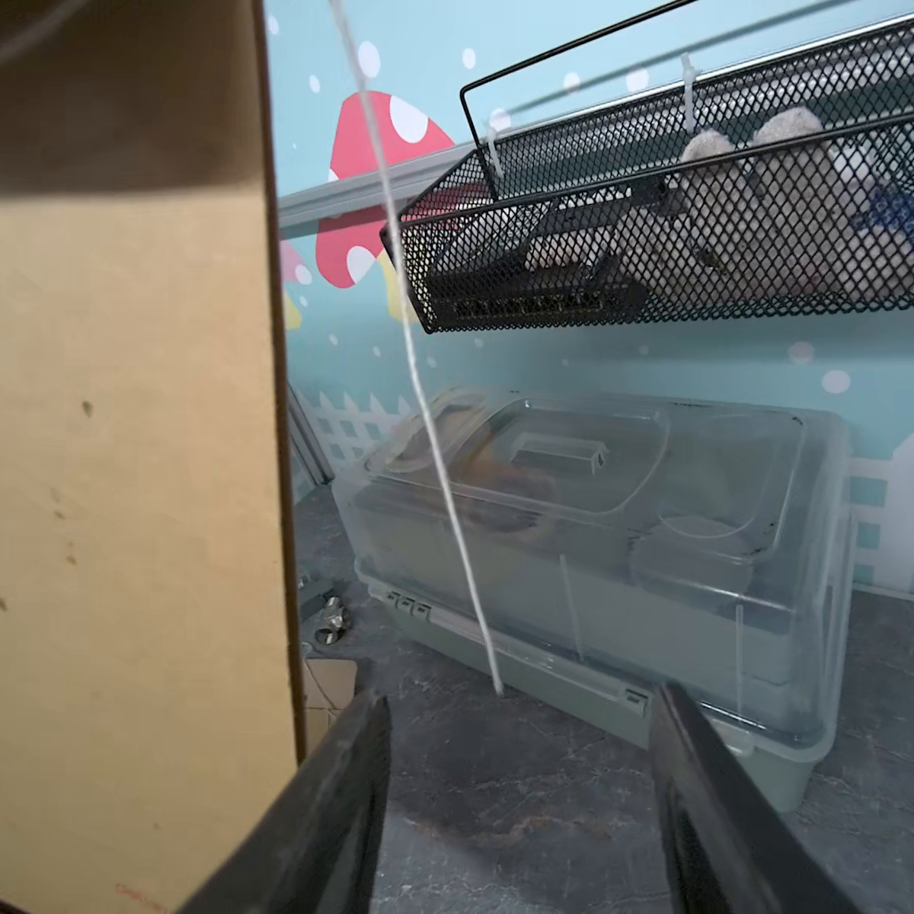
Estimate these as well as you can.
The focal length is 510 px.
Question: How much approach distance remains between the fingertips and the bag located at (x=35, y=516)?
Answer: Roughly 0.047 m.

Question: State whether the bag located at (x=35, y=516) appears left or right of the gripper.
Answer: Left.

